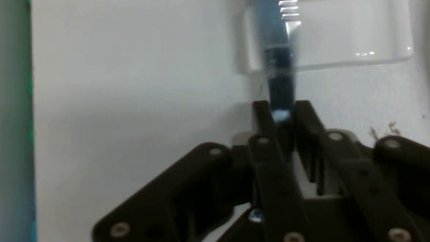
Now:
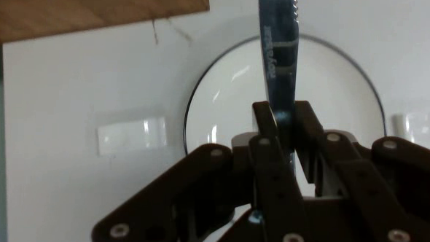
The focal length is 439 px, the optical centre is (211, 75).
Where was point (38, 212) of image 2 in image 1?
[114, 187]
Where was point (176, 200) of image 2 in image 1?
on the gripper
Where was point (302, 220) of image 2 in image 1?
on the gripper
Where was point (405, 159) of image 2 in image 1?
on the gripper
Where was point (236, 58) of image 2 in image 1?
out of view
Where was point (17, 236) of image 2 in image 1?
[69, 232]
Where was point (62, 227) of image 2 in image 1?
hidden
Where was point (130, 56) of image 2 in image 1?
out of view
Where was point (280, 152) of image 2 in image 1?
on the gripper
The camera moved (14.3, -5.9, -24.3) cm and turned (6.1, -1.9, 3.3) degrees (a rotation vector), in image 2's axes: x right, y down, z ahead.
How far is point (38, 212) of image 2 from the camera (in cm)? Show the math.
Match in image 1: (114, 187)
Lens distortion: small
Corrected for the turn = (114, 187) rotated by (-6.1, 1.9, -3.3) degrees = (134, 243)
Disparity in x = 134 − 38 = 96 px
Pixels from centre = 134 − 211 = -77 px
Depth = (focal length × move right − pixels from centre × move ahead) ÷ disparity = (439 × 14.3 − (-77) × (-24.3)) ÷ 96 = (6277.7 − 1871.1) ÷ 96 = 4406.6 ÷ 96 = 45.9 cm
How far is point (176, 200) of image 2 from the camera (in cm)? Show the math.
Match in image 1: it moves with the camera, so can't triangulate
Estimated depth ≈ 11.8 cm
